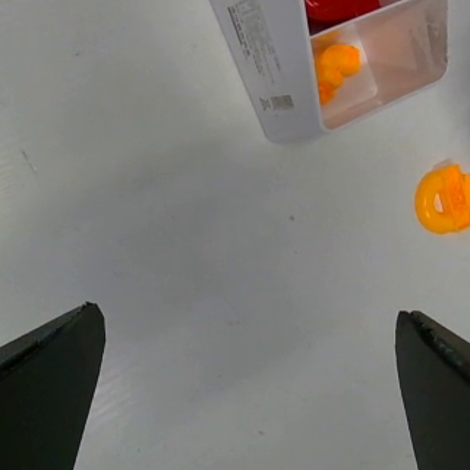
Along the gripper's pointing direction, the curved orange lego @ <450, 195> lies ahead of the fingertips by 21.9 cm.
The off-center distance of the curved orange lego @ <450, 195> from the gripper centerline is 13.5 cm right.
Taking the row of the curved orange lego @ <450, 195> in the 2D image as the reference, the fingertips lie below it.
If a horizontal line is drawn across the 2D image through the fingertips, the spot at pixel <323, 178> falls above it.
